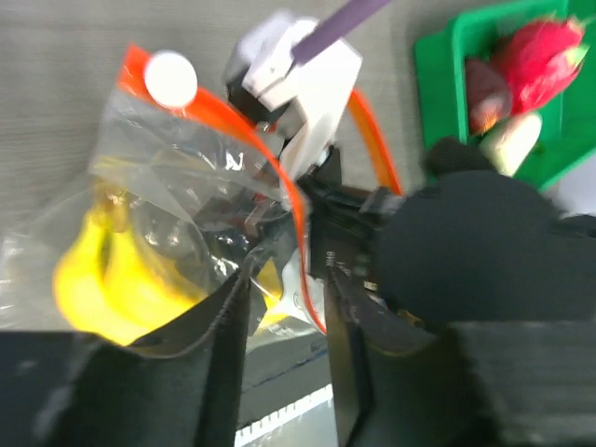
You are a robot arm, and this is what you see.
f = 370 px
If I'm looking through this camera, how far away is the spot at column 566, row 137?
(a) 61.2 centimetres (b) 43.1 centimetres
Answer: a
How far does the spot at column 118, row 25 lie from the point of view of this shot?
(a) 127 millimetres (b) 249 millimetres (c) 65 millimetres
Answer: b
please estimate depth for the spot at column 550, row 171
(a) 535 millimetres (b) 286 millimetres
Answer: a
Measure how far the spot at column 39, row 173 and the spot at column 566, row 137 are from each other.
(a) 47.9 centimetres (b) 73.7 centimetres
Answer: b
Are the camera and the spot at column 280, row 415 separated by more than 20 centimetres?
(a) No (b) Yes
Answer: b
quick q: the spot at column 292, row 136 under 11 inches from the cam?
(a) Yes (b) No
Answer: a
